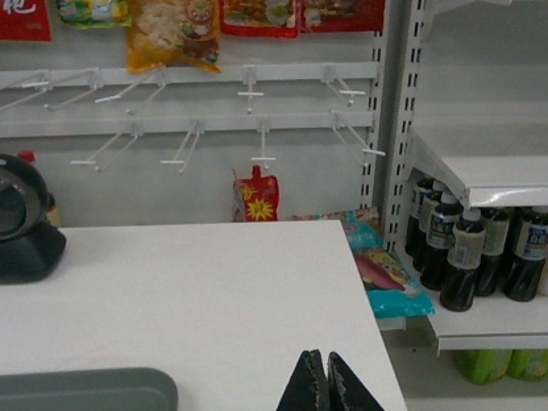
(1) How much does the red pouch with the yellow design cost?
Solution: The photo can't tell us its price.
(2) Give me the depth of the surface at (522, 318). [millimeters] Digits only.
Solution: 1008
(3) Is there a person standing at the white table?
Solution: No, nobody is there.
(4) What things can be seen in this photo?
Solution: A white table, a grey tray, a black device, shelves, hooks, dark bottles, green packages, snack bags, a red pouch and a black gripper.
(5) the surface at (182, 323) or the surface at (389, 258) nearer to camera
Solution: surface at (182, 323)
